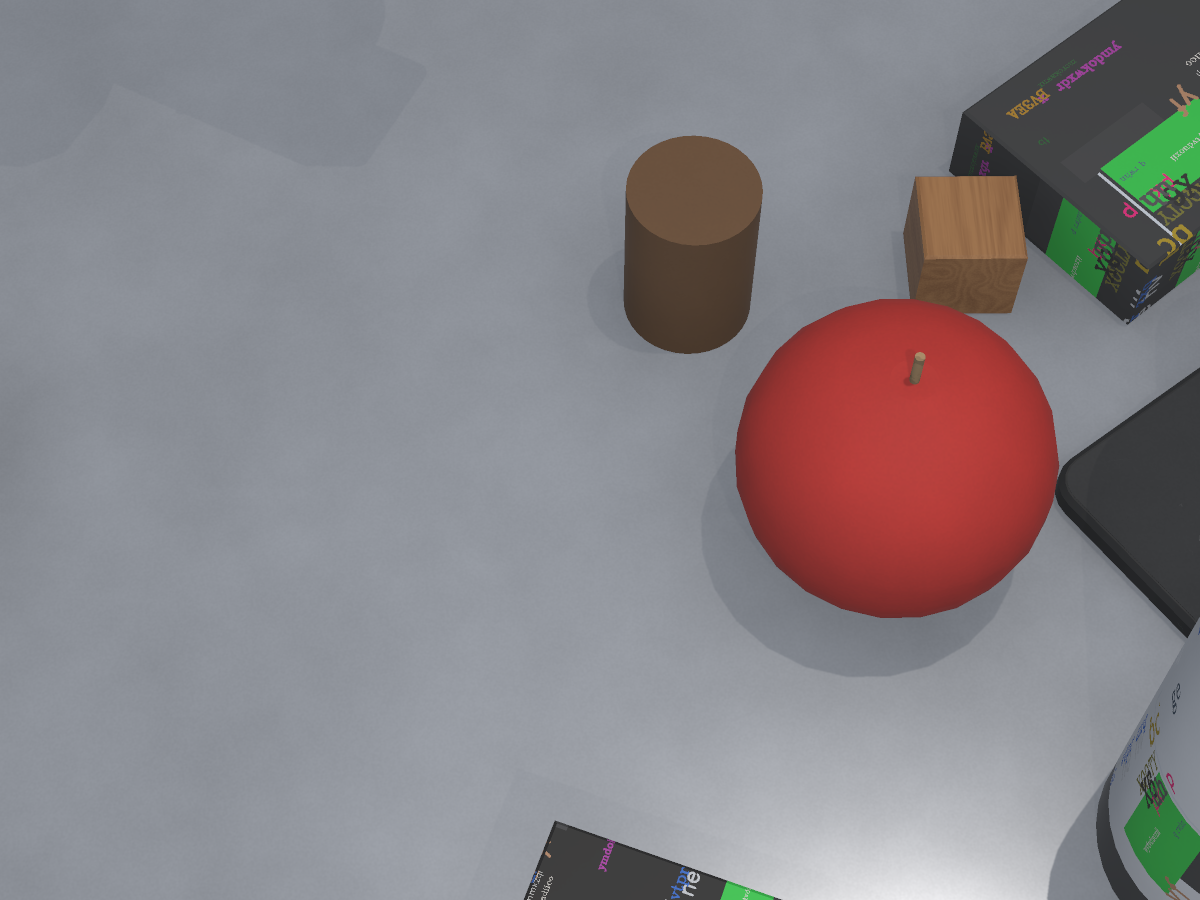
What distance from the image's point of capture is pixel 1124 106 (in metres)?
0.60

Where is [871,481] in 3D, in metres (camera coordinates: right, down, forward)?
(0.064, 0.007, 0.490)

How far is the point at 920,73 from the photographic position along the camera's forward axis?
2.097 ft

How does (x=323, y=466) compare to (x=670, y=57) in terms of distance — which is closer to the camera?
(x=323, y=466)

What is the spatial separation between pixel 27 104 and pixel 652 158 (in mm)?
204

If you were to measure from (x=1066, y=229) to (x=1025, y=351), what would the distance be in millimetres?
36

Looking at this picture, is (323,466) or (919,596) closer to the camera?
(919,596)

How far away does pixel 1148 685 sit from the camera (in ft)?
1.76

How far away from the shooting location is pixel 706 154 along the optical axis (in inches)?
21.96

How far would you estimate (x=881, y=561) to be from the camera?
19.55 inches

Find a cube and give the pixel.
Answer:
(965, 242)

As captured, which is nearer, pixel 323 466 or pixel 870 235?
pixel 323 466

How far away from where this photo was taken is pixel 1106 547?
551 millimetres

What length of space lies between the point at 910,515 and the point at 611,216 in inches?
6.43

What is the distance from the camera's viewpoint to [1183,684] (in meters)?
0.44

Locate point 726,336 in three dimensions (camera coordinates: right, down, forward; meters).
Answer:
(0.036, -0.032, 0.586)

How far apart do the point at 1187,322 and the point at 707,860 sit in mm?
212

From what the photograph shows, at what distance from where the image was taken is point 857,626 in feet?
1.79
